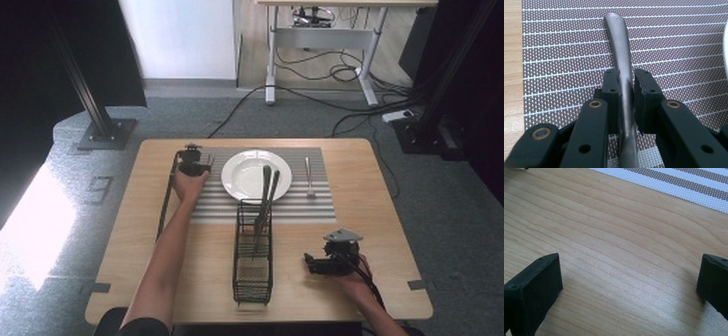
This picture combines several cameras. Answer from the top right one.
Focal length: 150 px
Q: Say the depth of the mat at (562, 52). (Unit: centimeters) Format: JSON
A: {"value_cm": 11.8}
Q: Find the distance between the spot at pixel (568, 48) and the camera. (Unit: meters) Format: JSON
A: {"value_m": 0.120}
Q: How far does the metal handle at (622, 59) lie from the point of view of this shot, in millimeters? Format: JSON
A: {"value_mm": 105}
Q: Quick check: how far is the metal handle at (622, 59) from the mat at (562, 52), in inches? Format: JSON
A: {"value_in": 1.9}
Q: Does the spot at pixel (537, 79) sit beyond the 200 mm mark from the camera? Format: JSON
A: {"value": false}
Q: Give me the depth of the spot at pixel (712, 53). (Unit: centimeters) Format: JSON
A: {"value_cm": 14.6}
